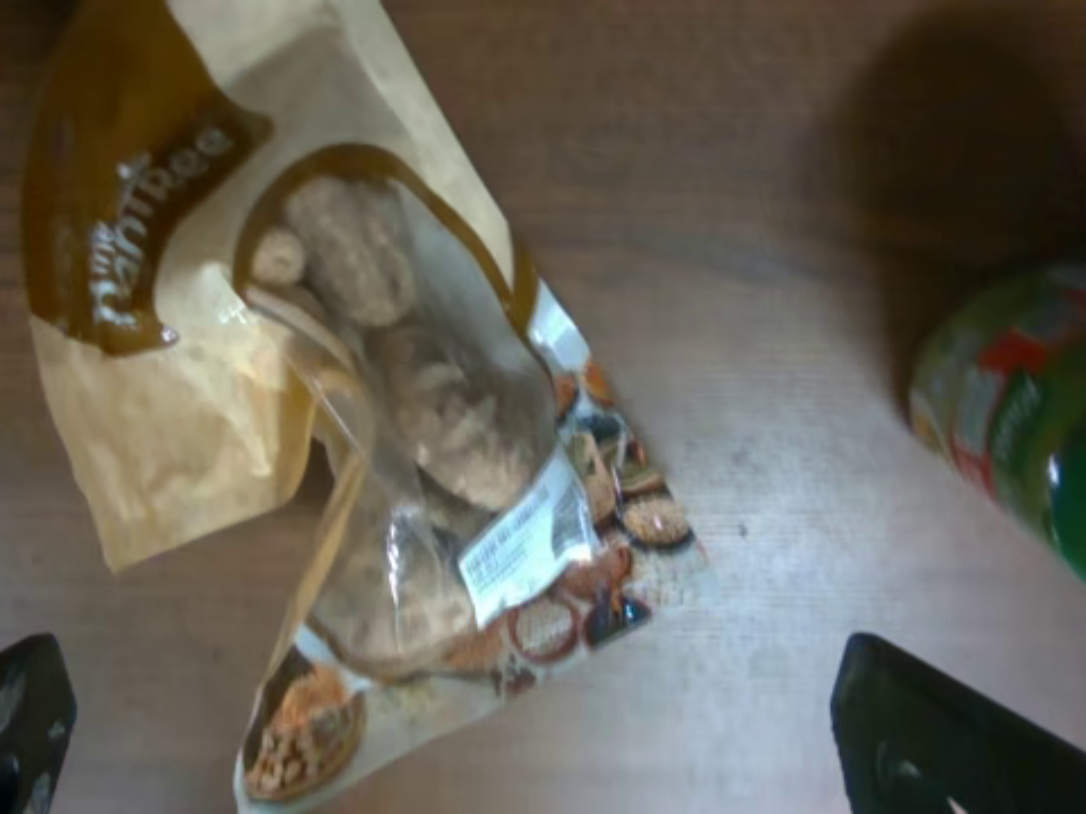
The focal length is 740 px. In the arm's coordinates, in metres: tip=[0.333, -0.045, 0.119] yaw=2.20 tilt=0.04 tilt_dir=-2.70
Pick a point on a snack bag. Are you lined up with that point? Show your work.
Snack bag: pixel (288, 292)
Spot straight below the gripper: (458, 415)
Gap right in the image ≈ -0.037 m
Gap up in the image ≈ 0.031 m
Image right, in the arm's axes = (cos(yaw), sin(yaw)) = (cos(2.20), sin(2.20)) = (-0.589, 0.808)
Image up, in the arm's axes = (-sin(yaw), cos(yaw)) = (-0.808, -0.589)
Move = gap right · image right + gap up · image up = -0.037 · (-0.589, 0.808) + 0.031 · (-0.808, -0.589) = (-0.003, -0.048) m
Target = tip + move = (0.333, -0.045) + (-0.003, -0.048) = (0.330, -0.093) m
Distance to move = √((-0.003)² + (-0.048)²) = 0.048 m
Lined up (within 0.02 m)? 0.048 ≥ 0.02, so no
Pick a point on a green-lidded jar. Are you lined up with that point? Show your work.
Green-lidded jar: pixel (1050, 376)
Spot straight below the gripper: (458, 415)
Gap right in the image ≈ 0.133 m
Gap up in the image ≈ 0.013 m
Image right, in the arm's axes = (cos(yaw), sin(yaw)) = (cos(2.20), sin(2.20)) = (-0.589, 0.808)
Image up, in the arm's axes = (-sin(yaw), cos(yaw)) = (-0.808, -0.589)
Move = gap right · image right + gap up · image up = 0.133 · (-0.589, 0.808) + 0.013 · (-0.808, -0.589) = (-0.089, 0.100) m
Target = tip + move = (0.333, -0.045) + (-0.089, 0.100) = (0.244, 0.055) m
Distance to move = √((-0.089)² + 0.100²) = 0.134 m
Lined up (within 0.02 m)? 0.134 ≥ 0.02, so no
